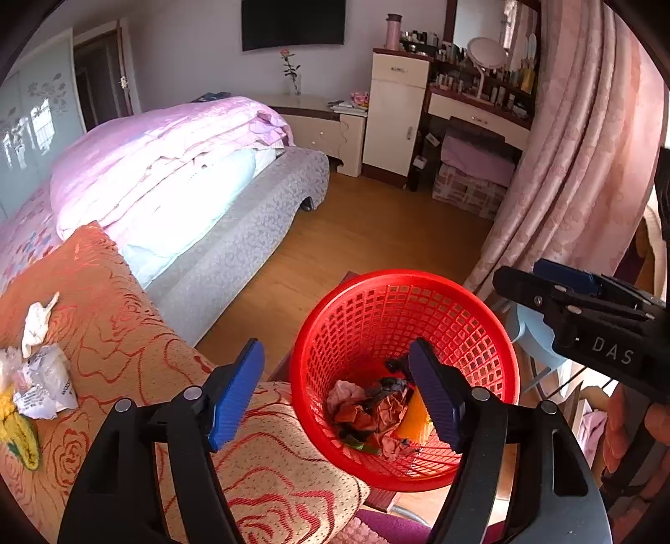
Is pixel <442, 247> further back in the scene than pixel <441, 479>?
yes
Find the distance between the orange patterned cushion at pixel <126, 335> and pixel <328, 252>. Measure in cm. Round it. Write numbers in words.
ninety-four centimetres
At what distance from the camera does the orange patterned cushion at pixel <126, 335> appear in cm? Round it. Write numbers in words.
fourteen centimetres
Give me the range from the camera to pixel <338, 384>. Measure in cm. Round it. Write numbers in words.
thirty-one centimetres
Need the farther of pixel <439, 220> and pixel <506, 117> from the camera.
pixel <439, 220>
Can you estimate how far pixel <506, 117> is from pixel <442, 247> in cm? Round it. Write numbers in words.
seventy-four centimetres
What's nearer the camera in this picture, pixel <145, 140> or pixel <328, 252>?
pixel <145, 140>
